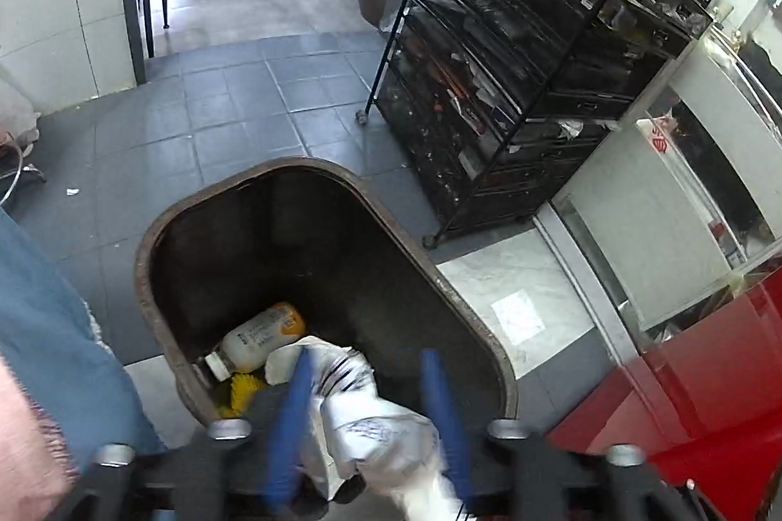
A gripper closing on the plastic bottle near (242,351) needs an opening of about 5.6 cm.
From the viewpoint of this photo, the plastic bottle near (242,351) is 48.1 cm away.
